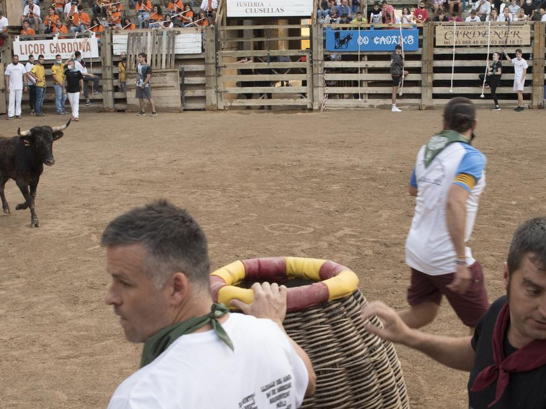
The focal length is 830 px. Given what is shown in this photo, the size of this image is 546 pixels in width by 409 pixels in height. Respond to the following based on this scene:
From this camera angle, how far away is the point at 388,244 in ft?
26.7

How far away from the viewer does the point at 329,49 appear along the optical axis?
22342mm

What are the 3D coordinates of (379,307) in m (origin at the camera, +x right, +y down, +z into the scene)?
(0.36, 0.35, 2.82)

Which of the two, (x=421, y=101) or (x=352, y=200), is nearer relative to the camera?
(x=352, y=200)

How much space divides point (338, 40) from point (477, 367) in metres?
20.5

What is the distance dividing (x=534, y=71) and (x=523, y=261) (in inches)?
822

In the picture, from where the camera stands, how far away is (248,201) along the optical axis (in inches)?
399

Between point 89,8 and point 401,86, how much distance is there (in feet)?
35.7

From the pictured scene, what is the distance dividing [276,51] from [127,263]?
857 inches

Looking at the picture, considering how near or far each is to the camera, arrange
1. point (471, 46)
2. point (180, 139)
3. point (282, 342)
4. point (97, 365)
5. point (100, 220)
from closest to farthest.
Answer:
point (282, 342) < point (97, 365) < point (100, 220) < point (180, 139) < point (471, 46)

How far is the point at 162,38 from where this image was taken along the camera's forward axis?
74.7 feet

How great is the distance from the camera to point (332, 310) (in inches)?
108

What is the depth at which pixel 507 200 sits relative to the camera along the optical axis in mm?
10067

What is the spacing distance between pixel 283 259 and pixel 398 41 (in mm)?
19634

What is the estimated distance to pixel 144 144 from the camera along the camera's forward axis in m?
16.2

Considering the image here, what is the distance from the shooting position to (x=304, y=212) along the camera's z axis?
9.48 meters

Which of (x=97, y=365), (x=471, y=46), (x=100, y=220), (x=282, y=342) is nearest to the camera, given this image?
(x=282, y=342)

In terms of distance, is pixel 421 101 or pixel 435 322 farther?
pixel 421 101

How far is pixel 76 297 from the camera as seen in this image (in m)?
6.94

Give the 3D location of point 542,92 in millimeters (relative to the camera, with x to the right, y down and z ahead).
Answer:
(7048, -2944, 21648)

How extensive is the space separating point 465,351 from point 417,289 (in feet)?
7.28

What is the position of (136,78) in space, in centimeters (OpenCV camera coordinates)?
(-375, -347, 2291)

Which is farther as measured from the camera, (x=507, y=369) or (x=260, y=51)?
(x=260, y=51)
